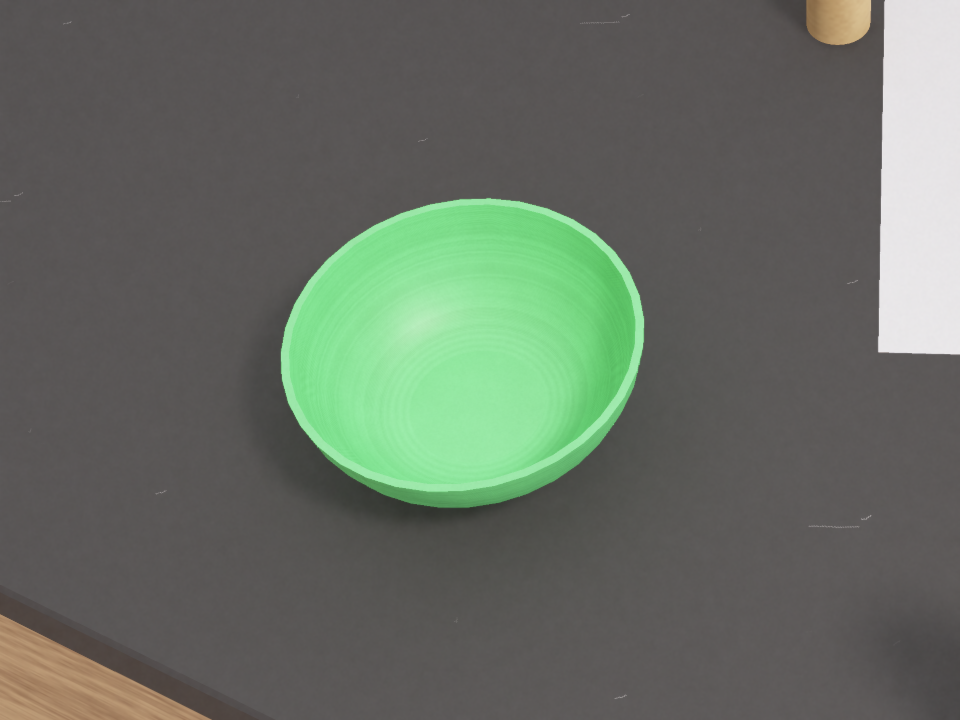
### Check whether the width of the bowl is under 33 cm.
A: Yes
B: No
A

### How far does the bowl lie from the point of view of this shot?
A: 29.5 cm
B: 46.6 cm
C: 73.5 cm
D: 116.0 cm
C

